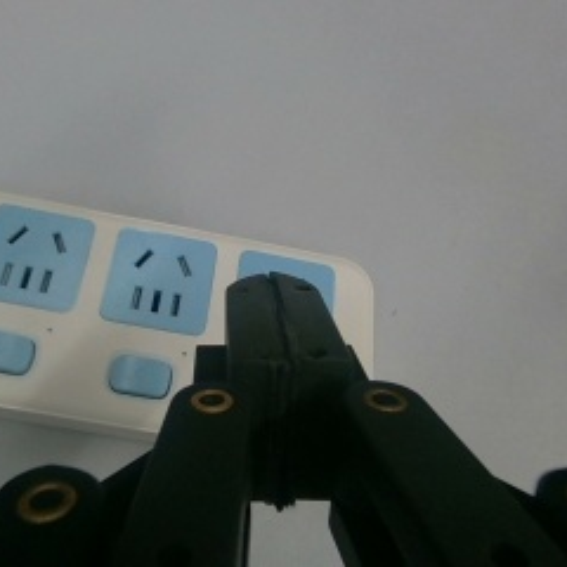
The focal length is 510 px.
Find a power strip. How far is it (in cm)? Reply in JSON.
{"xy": [34, 308], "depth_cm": 16.0}
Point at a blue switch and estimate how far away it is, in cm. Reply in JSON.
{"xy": [1, 350], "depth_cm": 15.3}
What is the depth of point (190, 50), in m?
0.253
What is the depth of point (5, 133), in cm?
21.9
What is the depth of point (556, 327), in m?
0.221
